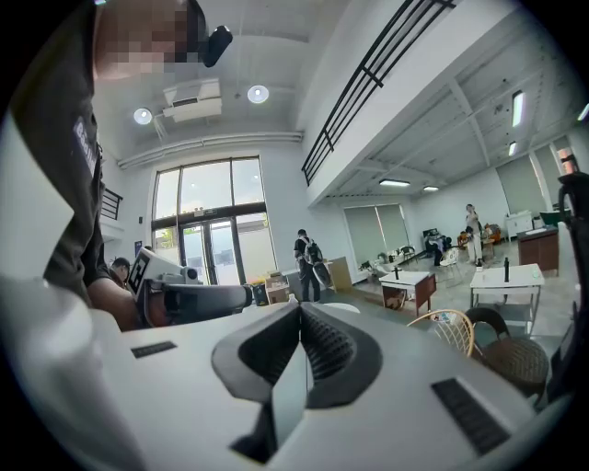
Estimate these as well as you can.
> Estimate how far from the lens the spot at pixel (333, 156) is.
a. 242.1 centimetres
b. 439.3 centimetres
a. 242.1 centimetres
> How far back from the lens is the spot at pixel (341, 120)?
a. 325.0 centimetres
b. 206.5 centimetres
b. 206.5 centimetres
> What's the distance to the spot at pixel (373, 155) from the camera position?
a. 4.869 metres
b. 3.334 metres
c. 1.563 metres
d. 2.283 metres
d. 2.283 metres
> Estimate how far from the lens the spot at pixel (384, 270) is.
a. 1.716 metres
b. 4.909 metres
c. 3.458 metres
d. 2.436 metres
c. 3.458 metres
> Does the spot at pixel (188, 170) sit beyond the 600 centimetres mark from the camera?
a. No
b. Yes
a. No
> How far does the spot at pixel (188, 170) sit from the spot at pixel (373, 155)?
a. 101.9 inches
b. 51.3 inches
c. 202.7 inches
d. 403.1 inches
c. 202.7 inches
